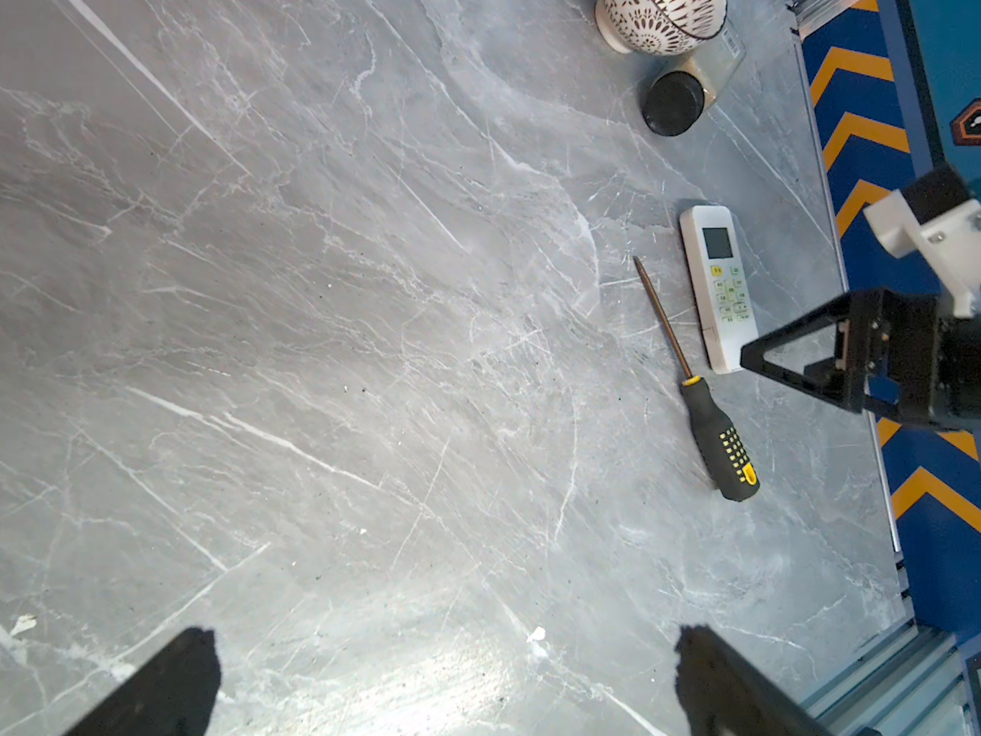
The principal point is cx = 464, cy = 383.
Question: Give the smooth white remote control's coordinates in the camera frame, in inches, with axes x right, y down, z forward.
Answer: [8.6, -4.7, 15.9]

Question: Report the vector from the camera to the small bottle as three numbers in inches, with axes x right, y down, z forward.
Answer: [7.3, -8.3, 14.7]

